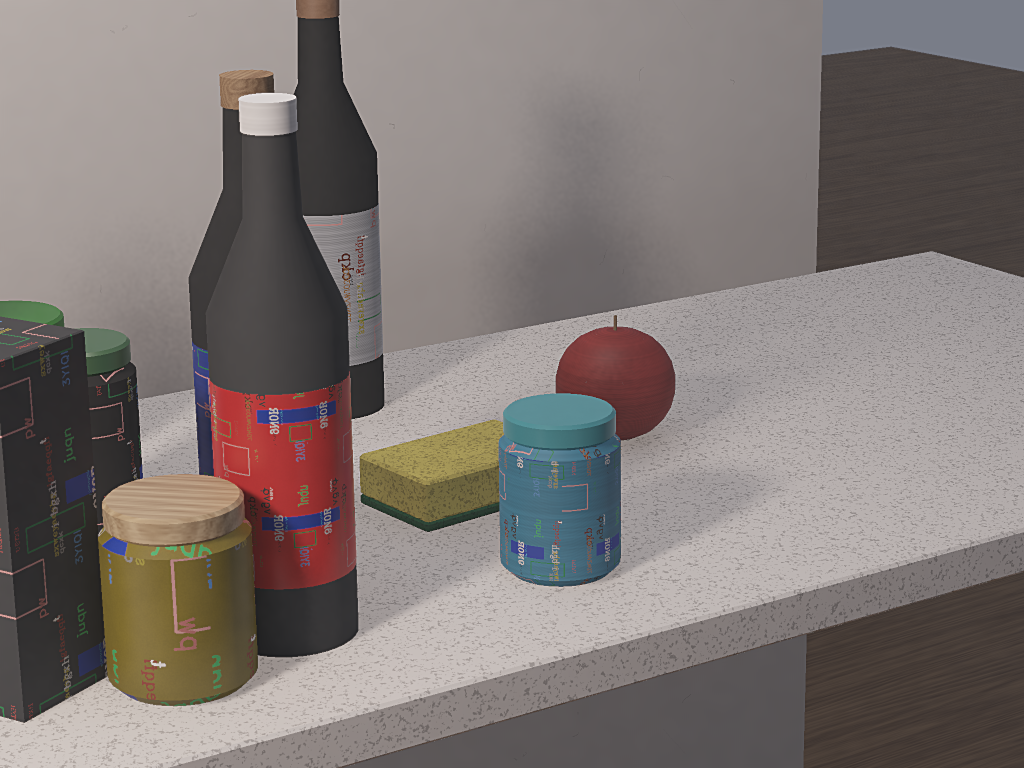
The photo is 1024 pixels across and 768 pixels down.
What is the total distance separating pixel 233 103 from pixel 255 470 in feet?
0.67

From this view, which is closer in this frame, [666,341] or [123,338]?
[123,338]

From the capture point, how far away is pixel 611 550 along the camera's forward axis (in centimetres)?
137.8

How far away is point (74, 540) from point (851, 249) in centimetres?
390.7

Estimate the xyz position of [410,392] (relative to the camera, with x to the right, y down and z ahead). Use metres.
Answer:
(-0.075, 0.006, 1.744)

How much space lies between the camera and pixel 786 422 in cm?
166.4

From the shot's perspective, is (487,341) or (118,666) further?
(487,341)

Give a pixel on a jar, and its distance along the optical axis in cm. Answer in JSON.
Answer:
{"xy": [178, 589], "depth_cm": 119.9}

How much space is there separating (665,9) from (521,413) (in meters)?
0.85

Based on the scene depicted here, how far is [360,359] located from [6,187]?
0.35 meters

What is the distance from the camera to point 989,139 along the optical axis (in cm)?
610.1

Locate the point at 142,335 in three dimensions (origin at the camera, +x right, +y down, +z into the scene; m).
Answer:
(-0.302, -0.040, 1.921)

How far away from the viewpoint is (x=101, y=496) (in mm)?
1439

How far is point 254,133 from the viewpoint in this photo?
122.2 cm

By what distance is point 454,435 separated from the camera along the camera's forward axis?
154.0 cm

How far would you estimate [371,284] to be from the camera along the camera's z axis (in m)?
1.67

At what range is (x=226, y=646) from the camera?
4.002 ft
